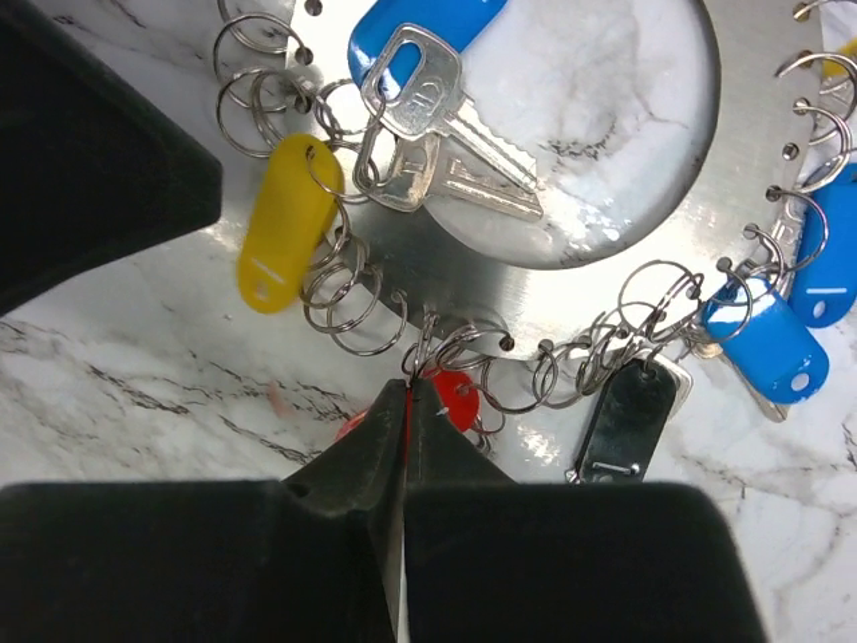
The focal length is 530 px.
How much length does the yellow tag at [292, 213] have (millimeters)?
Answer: 47mm
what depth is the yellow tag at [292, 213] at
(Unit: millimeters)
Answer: 132mm
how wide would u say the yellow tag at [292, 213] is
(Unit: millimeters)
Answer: 18mm
